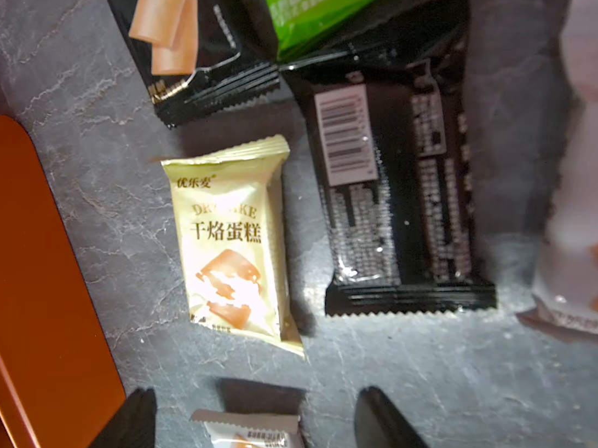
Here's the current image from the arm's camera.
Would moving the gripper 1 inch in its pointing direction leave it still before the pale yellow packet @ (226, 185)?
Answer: yes
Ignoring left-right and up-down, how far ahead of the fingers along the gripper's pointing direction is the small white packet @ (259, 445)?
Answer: 4.3 centimeters
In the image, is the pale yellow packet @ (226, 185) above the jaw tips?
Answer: yes
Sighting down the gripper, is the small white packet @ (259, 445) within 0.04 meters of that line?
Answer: no
